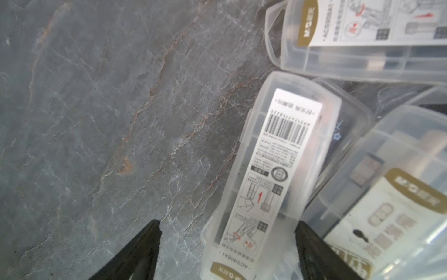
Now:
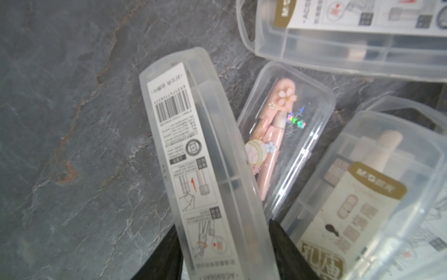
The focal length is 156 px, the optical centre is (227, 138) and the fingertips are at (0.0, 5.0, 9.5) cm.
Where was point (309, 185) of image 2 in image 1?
[333, 183]
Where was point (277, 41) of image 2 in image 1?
[300, 57]
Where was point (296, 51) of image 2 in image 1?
[318, 64]
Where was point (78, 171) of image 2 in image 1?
[133, 164]
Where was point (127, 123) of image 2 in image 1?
[170, 126]
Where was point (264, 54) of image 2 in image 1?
[288, 68]
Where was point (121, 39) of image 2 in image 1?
[168, 61]
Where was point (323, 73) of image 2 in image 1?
[342, 80]
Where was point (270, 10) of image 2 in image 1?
[293, 32]
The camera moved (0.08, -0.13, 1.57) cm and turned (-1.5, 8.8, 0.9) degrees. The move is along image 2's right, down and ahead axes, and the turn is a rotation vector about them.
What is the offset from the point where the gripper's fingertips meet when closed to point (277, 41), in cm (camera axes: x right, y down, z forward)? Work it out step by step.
Same point in image 1: (300, 57)
Lens distortion: small
Without the rotation = (300, 57) rotated by (1.5, -8.8, -0.9) degrees = (272, 56)
Parallax in y = 56 - 41 = 15 px
Pixels from centre = 56 - 138 = -82 px
Depth = (focal length * move down - pixels from centre * move ahead) / parallax = (156 * (-0.13) - (-82) * 1.57) / 15 = (-20.28 - (-128.74)) / 15 = 108.46 / 15 = 7.2 cm
Right of the camera ≈ 2.3 cm
Down from the camera ≈ -4.2 cm
Offset = (right, down, depth) - fingertips = (2.3, -4.2, 7.2) - (0.0, 5.0, 9.5) = (2.3, -9.2, -2.3) cm
Is that point where the fingertips would close? no
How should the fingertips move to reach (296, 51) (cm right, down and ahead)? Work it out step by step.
Same point in image 1: (318, 64)
Lens distortion: small
Without the rotation = (318, 64) rotated by (1.5, -8.8, -0.9) degrees = (288, 63)
Parallax in y = 63 - 51 = 12 px
Pixels from centre = 63 - 138 = -75 px
Depth = (focal length * move down - pixels from centre * move ahead) / parallax = (156 * (-0.13) - (-75) * 1.57) / 12 = (-20.28 - (-117.75)) / 12 = 97.47 / 12 = 8.1 cm
Right of the camera ≈ 3.6 cm
Down from the camera ≈ -4.2 cm
Offset = (right, down, depth) - fingertips = (3.6, -4.2, 8.1) - (0.0, 5.0, 9.5) = (3.6, -9.2, -1.4) cm
Is that point where the fingertips would close? no
